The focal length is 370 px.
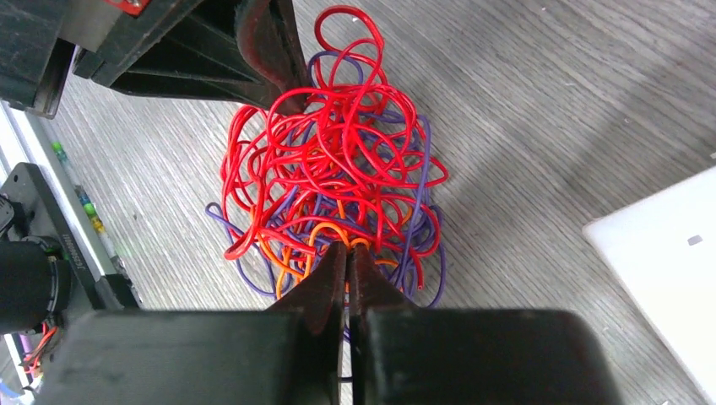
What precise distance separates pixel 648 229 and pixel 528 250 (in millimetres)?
52

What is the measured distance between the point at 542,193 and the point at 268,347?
14.6 centimetres

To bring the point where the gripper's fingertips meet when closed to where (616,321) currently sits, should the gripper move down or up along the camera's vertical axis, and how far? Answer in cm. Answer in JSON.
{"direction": "down", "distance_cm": 2.5}

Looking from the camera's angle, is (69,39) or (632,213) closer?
(69,39)

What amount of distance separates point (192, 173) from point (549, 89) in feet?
0.653

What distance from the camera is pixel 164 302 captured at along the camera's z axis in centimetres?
22.9

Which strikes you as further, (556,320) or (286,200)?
(286,200)

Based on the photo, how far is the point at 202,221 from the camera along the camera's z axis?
221 millimetres

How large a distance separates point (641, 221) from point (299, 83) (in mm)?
126

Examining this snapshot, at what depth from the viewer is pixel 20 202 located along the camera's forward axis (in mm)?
284

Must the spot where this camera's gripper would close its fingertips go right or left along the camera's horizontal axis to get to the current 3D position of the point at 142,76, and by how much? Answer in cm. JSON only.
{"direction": "left", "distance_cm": 7.2}

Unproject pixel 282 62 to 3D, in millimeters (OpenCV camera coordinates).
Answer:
(-25, -50, 126)

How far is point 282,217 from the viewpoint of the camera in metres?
0.155

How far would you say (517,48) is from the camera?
0.515ft

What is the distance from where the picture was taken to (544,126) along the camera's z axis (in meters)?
0.151

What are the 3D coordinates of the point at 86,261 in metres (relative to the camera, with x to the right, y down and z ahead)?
(-0.193, 0.040, 0.261)

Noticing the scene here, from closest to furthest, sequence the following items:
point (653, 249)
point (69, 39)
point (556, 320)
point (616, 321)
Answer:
point (556, 320), point (69, 39), point (653, 249), point (616, 321)

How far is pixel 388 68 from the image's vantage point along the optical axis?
180mm

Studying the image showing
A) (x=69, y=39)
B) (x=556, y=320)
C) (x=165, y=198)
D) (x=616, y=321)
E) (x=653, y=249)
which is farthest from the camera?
(x=165, y=198)

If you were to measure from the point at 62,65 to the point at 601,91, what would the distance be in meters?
0.185

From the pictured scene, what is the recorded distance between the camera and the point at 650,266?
102mm

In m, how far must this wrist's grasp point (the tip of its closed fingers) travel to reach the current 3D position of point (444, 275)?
0.046

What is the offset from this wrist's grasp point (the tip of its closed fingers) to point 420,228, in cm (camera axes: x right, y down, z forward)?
(3.2, -0.9, 1.0)

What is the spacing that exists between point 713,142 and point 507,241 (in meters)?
0.077

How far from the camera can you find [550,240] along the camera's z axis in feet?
0.481

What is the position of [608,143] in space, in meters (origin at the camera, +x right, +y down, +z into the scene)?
(0.099, -0.025, 0.141)

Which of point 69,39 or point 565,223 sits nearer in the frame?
point 69,39
